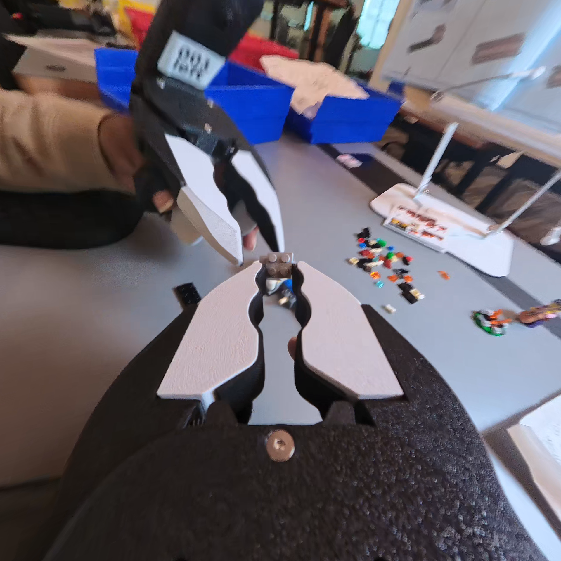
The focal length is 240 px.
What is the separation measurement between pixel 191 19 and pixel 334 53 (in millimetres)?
3864

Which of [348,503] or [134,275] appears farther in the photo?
[134,275]

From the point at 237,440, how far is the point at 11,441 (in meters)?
0.184

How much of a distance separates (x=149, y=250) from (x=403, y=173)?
573mm

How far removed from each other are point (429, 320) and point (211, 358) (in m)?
0.267

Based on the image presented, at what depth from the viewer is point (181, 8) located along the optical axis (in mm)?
136

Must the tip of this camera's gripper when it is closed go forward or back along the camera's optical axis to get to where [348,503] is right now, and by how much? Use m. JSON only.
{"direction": "back", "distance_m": 0.102}

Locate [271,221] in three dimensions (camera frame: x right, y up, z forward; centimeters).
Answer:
(-0.7, 4.4, 17.4)

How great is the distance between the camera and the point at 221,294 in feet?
0.330

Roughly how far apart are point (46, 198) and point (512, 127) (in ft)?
1.705

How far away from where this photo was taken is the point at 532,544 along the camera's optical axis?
1.60 inches

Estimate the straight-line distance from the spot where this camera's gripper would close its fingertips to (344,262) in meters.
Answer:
0.179

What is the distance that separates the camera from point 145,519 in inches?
1.58

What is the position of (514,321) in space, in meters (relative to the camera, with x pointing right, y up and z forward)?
(0.284, -0.050, 0.285)

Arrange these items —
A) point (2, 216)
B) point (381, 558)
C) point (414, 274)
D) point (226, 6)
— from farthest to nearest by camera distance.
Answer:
point (414, 274)
point (2, 216)
point (226, 6)
point (381, 558)

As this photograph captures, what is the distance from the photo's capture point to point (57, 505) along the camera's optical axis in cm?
4.5

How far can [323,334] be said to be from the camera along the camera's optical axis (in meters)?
0.082

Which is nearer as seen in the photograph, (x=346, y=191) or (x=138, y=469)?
(x=138, y=469)

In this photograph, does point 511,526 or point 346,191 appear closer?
point 511,526

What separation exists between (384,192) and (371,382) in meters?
0.469

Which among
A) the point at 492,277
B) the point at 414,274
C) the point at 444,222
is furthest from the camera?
the point at 444,222

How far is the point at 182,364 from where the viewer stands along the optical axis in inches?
2.79

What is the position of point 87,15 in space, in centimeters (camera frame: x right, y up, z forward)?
(-60.3, 82.7, 73.5)

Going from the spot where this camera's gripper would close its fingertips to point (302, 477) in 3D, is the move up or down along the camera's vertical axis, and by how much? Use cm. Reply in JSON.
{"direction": "down", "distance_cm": 4.6}

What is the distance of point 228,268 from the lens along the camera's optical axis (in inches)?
10.18

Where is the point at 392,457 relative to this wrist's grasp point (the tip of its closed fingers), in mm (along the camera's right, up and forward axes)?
(23, -44, -96)

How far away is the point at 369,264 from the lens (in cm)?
30.1
